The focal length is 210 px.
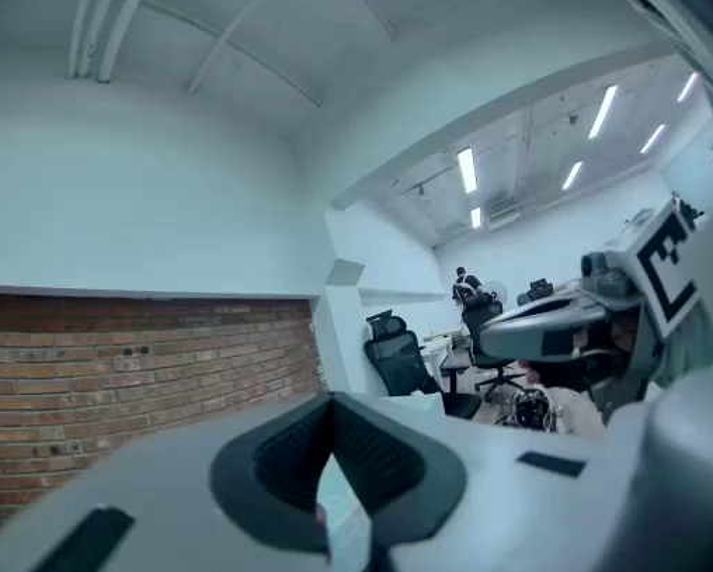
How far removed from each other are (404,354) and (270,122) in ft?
7.919

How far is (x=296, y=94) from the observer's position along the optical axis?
1.462 m

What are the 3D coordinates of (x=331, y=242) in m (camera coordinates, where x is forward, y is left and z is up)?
(1.430, 0.166, 0.301)

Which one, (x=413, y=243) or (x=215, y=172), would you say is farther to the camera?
(x=413, y=243)

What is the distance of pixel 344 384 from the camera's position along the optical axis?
133.0 centimetres

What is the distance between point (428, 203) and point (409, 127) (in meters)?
3.030

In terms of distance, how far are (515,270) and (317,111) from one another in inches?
227.46

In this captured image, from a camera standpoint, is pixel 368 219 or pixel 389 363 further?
pixel 368 219

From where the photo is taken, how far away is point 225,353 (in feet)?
3.003

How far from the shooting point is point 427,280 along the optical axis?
4.163m

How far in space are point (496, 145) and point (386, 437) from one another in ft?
14.020

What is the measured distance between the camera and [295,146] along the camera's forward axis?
185.5 centimetres

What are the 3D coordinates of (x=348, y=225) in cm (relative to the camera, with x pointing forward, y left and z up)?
(172.1, 5.9, 50.3)

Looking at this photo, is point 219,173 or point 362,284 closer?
point 219,173

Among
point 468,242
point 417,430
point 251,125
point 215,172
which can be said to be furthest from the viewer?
point 468,242

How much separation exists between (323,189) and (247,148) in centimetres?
68.6

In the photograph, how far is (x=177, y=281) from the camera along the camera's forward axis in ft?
2.358

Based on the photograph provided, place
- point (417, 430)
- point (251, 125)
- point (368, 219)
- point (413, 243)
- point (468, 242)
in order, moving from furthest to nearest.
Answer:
point (468, 242), point (413, 243), point (368, 219), point (251, 125), point (417, 430)

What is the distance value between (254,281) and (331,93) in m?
1.923

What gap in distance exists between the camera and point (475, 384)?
233.4 cm

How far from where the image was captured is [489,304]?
2.447 metres

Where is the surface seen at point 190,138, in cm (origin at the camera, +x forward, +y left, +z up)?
(92.3, 100.6, 93.4)

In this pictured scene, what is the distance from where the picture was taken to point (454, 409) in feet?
3.962
